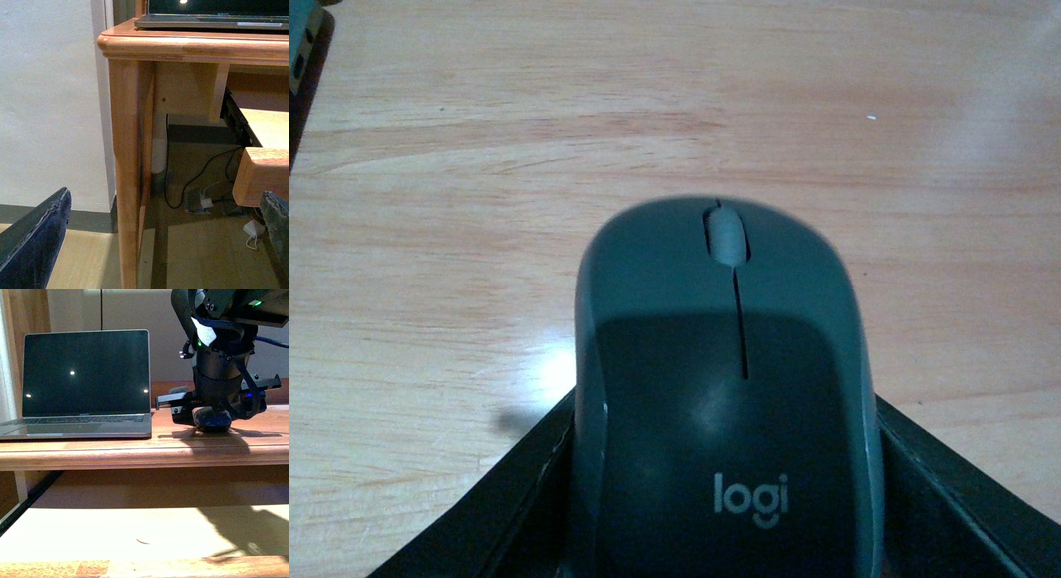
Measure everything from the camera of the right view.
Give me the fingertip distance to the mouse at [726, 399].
2.7 cm.

